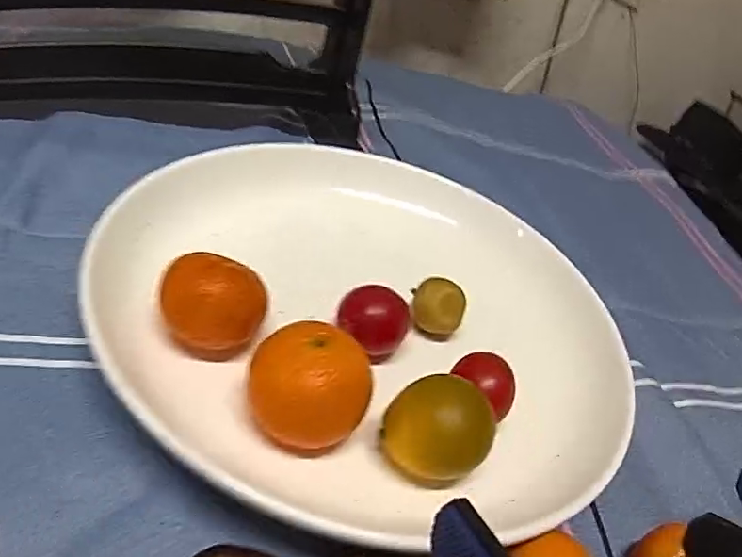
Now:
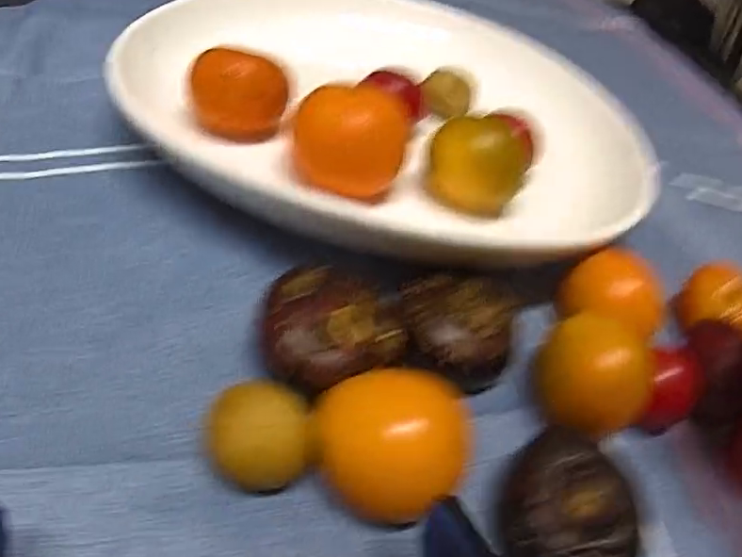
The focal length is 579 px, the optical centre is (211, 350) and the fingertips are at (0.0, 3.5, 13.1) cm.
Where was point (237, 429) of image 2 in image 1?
out of view
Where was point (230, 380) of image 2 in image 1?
out of view
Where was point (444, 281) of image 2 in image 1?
out of view
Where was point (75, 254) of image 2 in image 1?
[26, 474]
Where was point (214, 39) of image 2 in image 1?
[204, 219]
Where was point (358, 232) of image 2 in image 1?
[289, 515]
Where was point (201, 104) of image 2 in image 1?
[169, 320]
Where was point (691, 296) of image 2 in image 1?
out of view
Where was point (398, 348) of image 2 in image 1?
out of view
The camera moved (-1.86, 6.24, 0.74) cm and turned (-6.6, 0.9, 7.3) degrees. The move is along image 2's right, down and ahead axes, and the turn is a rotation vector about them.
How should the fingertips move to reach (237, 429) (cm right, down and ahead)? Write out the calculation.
In image 1: out of view, so can't triangulate
Estimated depth: about 13.1 cm
Right of the camera = (x - centre x) * depth / focal length = (237 - 211) * 13.1 / 579 = 0.6 cm
Down from the camera = (y - centre y) * depth / focal length = (429 - 350) * 13.1 / 579 = 1.8 cm
Offset = (right, down, depth) - fingertips = (0.6, 1.8, 13.1) - (0.0, 3.5, 13.1) = (0.6, -1.7, 0.0) cm
Between the fingers? maybe
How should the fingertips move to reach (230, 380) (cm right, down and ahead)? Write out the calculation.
In image 1: out of view, so can't triangulate
Estimated depth: about 16.2 cm
Right of the camera = (x - centre x) * depth / focal length = (230 - 211) * 16.2 / 579 = 0.5 cm
Down from the camera = (y - centre y) * depth / focal length = (380 - 350) * 16.2 / 579 = 0.8 cm
Offset = (right, down, depth) - fingertips = (0.5, 0.8, 16.2) - (0.0, 3.5, 13.1) = (0.5, -2.7, 3.1) cm
Between the fingers? no
